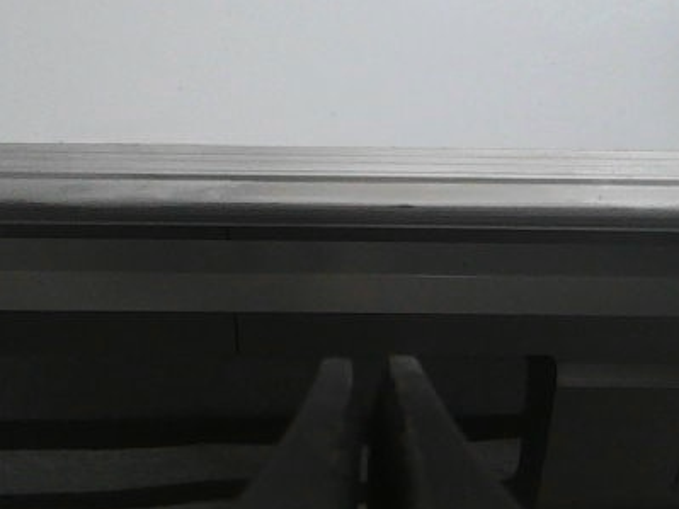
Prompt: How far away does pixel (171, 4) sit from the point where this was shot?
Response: 24.6 cm

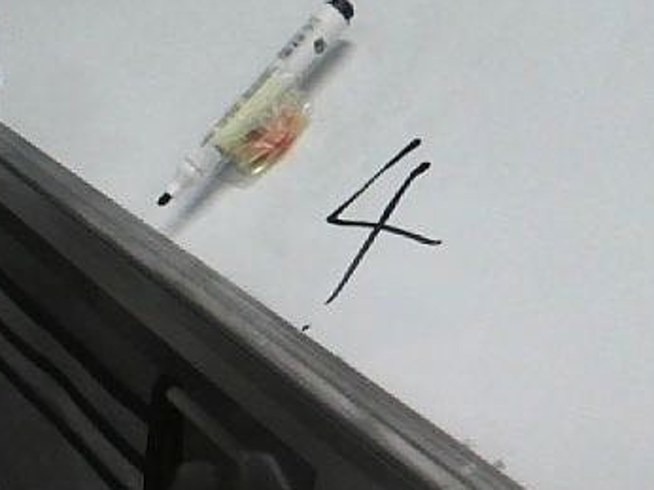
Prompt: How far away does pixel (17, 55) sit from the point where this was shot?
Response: 61.9 cm

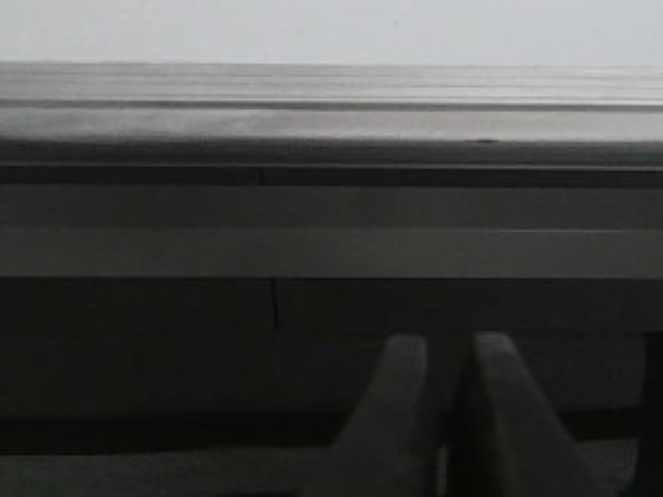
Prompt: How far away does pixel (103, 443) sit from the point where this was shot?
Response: 37.4 cm

